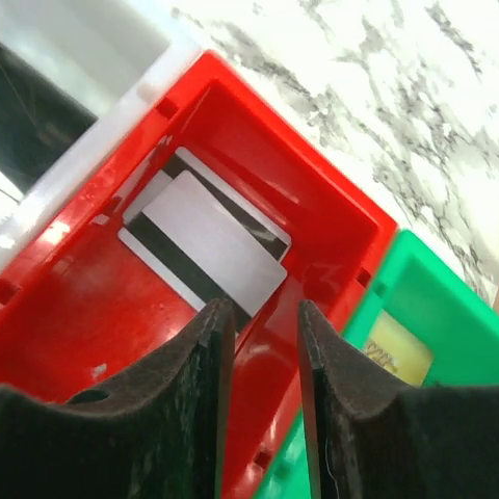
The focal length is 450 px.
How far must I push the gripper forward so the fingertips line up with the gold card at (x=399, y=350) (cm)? About 6.0 centimetres along the axis.
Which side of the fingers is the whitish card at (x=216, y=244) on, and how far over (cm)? Estimate: 3.1 centimetres to the left.
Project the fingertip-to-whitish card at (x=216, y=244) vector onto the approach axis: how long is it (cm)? About 8.7 centimetres along the axis.
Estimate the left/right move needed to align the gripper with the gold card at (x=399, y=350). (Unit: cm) That's 8.4 centimetres to the right.
